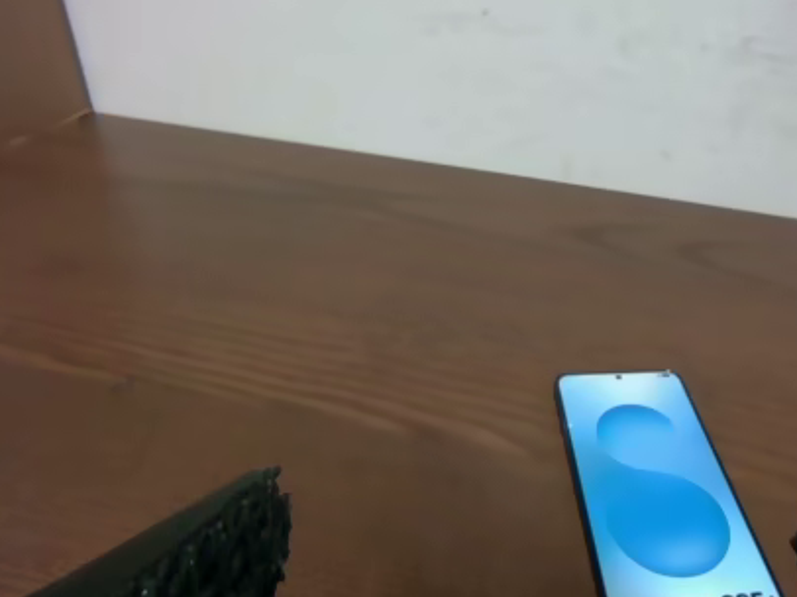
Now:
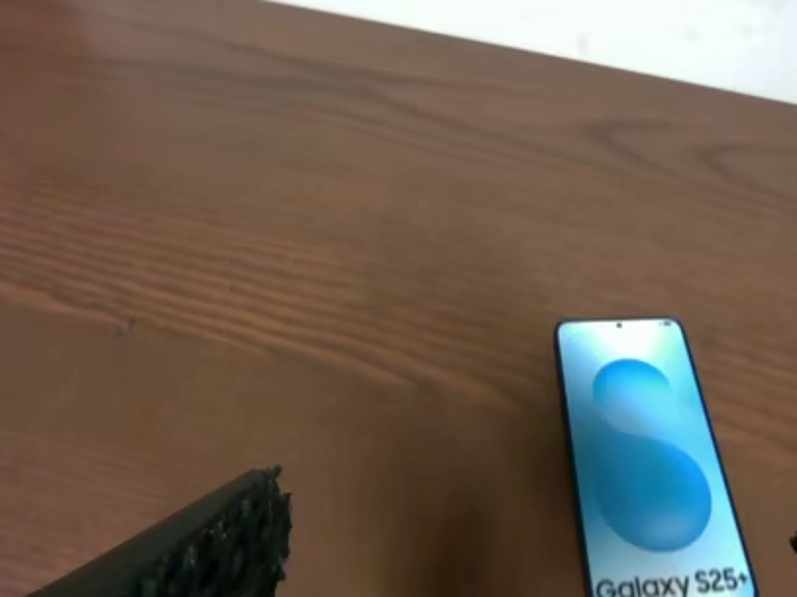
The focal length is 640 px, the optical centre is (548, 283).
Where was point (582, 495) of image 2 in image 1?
[592, 524]
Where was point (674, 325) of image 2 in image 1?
[673, 376]
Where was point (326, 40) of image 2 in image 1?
[334, 168]
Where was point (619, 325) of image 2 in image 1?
[619, 376]
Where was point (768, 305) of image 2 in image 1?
[761, 365]
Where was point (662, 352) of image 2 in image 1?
[664, 399]
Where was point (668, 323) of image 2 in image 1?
[667, 374]
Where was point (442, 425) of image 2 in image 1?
[443, 466]
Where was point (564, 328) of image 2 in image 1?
[564, 380]
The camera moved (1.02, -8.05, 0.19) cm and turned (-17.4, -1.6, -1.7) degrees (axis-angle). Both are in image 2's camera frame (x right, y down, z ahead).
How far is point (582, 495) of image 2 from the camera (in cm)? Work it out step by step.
Same point in image 1: (592, 524)
Lens distortion: small
Corrected for the turn = (592, 524) rotated by (17.4, 1.6, 1.7) degrees = (603, 321)
Parallax in y = 321 - 495 = -174 px
Pixels from centre = 321 - 283 = 38 px
Depth = (focal length × move down - pixels from centre × move ahead) / parallax = (640 × (-8.05) - 38 × 0.19) / (-174) = (-5152 - 7.22) / (-174) = -5159.22 / (-174) = 29.7 cm
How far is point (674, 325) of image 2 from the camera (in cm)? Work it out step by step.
Same point in image 1: (673, 376)
Lens distortion: small
Corrected for the turn = (673, 376) rotated by (17.4, 1.6, 1.7) degrees = (692, 184)
Parallax in y = 184 - 325 = -141 px
Pixels from centre = 184 - 283 = -99 px
Depth = (focal length × move down - pixels from centre × move ahead) / parallax = (640 × (-8.05) - (-99) × 0.19) / (-141) = (-5152 - (-18.81)) / (-141) = -5133.19 / (-141) = 36.4 cm
